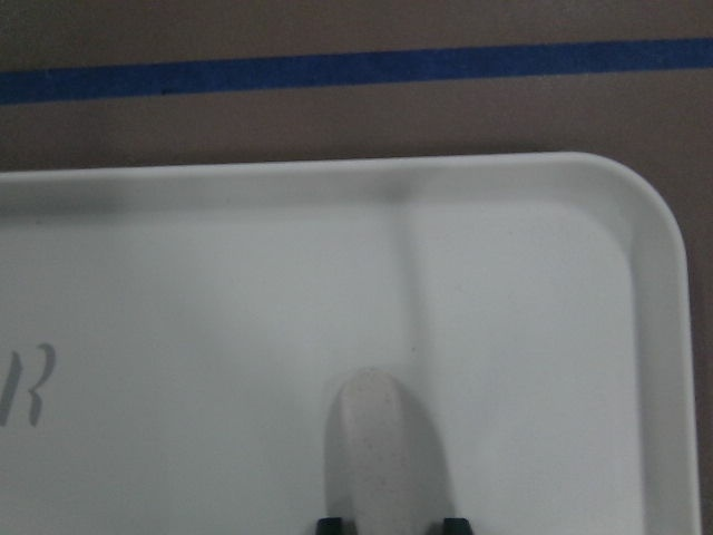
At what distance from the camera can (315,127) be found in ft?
0.533

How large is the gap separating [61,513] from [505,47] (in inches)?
7.73

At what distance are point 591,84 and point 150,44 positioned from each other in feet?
0.459

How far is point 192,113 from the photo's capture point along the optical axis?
0.529ft

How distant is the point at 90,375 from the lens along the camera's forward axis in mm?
154

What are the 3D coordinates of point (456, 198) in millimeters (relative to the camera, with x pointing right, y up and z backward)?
(31, 22, -160)

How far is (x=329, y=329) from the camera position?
0.158 metres

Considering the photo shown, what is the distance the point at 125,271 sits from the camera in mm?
156

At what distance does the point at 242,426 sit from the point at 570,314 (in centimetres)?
10.6

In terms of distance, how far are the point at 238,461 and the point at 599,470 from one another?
0.362 ft

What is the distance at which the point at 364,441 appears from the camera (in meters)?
0.152

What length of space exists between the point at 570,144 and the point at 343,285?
85 millimetres

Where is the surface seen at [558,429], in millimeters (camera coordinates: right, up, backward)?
(62, -49, -160)

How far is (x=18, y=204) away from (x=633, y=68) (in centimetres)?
19.5

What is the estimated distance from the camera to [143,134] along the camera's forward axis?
160 millimetres

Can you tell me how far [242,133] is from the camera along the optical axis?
162 mm

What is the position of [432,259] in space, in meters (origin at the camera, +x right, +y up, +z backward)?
(0.023, 0.004, -0.161)

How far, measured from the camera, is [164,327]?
156mm
